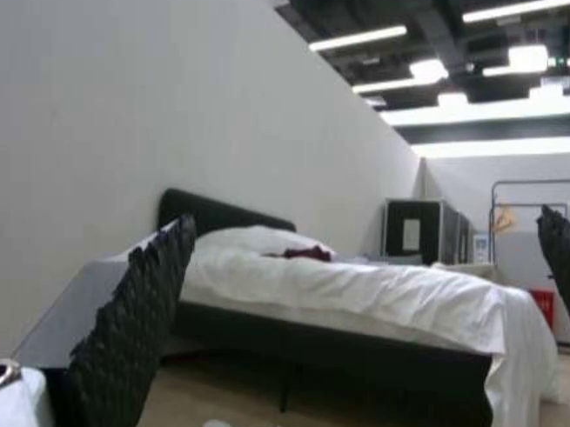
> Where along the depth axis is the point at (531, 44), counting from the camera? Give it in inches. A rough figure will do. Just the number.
247
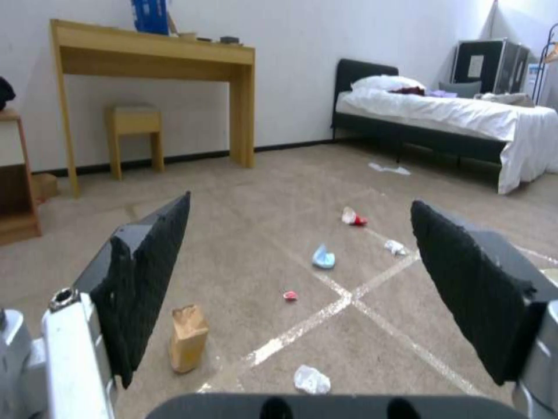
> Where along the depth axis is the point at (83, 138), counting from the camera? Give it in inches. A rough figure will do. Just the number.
84
